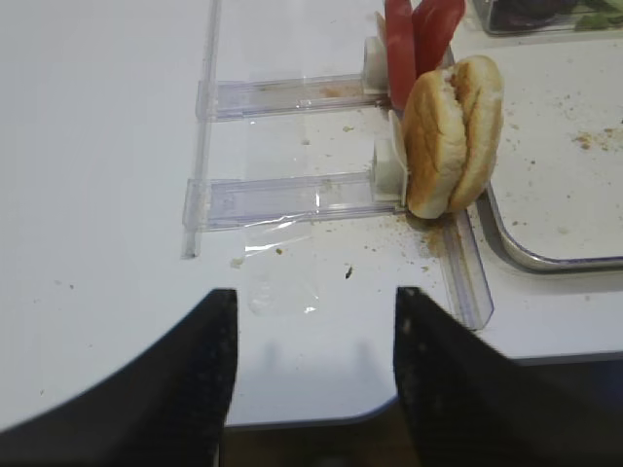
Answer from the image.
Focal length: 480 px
The distance from the camera to the bun halves located at 451,136 is 250 millimeters.
The photo places the point at 211,404 at a depth of 95 millimeters.
The tray located at 544,257 is at a depth of 294 millimeters.
The distance between the camera and the tomato slices located at 413,38 comes out to 316 millimeters.
Measured from the camera, the closer of the point at 399,332 and the point at 182,423 is the point at 182,423.
Seen from the camera, the point at 325,379 lies at a depth of 265 millimeters.
From the lens, the point at 154,67 is about 416 millimeters away.
